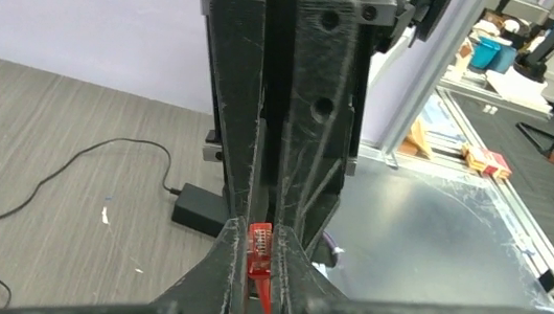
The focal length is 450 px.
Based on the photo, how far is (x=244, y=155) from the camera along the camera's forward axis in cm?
17.7

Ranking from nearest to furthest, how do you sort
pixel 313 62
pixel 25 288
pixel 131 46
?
pixel 313 62
pixel 25 288
pixel 131 46

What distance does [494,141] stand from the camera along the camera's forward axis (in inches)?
138.55

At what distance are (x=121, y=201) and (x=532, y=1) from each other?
84.7 centimetres

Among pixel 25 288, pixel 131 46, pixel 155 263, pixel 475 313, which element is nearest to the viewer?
pixel 475 313

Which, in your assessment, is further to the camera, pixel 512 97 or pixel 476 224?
pixel 512 97

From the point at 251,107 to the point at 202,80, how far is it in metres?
0.626

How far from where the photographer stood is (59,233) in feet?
1.613

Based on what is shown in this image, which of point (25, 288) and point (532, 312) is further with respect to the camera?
point (25, 288)

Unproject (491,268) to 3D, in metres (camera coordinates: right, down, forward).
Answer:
(0.338, 0.175, 0.709)

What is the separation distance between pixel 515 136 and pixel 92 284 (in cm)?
394.1

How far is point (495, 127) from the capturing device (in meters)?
3.767

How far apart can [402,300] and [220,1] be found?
519mm

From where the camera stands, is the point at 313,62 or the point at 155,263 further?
the point at 155,263

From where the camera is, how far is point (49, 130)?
2.036 ft

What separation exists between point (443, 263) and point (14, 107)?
2.188ft

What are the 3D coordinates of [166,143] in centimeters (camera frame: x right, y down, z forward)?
(-16.8, -2.0, 68.4)

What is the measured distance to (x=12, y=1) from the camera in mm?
689

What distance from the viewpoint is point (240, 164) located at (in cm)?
17.7

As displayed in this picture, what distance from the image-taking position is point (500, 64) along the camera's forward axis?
1388 millimetres

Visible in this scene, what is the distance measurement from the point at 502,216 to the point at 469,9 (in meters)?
0.384

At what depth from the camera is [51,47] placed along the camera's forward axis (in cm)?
73.3

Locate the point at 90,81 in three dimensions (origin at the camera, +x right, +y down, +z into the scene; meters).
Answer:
(-0.320, -0.129, 0.768)
